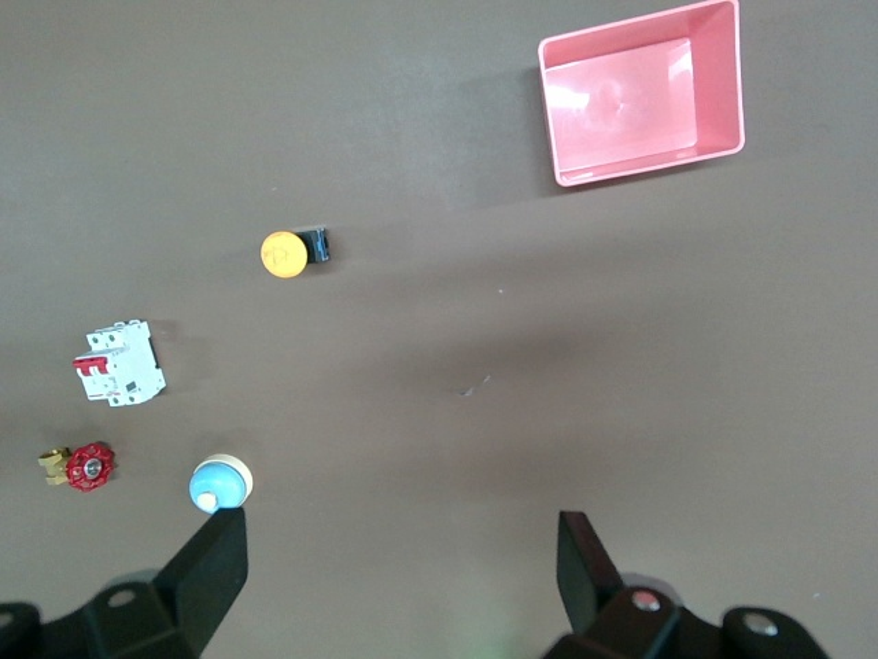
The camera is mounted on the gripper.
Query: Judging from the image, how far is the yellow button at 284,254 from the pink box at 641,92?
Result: roughly 340 millimetres
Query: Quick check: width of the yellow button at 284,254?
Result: roughly 38 millimetres
